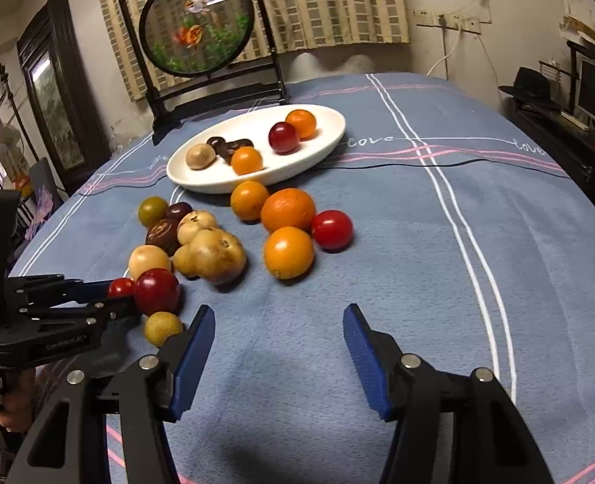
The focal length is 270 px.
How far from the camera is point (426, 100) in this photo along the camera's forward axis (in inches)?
16.07

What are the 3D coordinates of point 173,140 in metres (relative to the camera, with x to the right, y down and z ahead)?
(-0.278, -0.231, 0.523)

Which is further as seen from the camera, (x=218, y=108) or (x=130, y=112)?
(x=130, y=112)

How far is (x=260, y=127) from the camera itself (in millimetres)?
421

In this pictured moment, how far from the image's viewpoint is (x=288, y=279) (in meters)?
0.191

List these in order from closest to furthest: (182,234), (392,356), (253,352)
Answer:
1. (392,356)
2. (253,352)
3. (182,234)

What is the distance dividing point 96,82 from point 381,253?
188.5cm

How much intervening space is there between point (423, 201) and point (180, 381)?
0.765 ft

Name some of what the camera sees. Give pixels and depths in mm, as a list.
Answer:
- black stand (198, 21): 431 mm
- larger dark red fruit (157, 291): 169 mm

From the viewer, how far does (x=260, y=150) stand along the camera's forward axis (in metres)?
0.361

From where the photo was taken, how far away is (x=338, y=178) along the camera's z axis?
0.902ft

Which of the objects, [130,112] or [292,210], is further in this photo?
[130,112]

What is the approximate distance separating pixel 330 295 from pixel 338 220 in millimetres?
55

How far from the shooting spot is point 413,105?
1.308 feet

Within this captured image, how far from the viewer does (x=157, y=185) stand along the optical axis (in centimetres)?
35.5

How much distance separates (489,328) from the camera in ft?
0.413

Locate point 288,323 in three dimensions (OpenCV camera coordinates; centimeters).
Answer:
(-0.5, 5.2, 16.5)

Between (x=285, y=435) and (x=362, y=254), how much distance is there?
0.447 ft
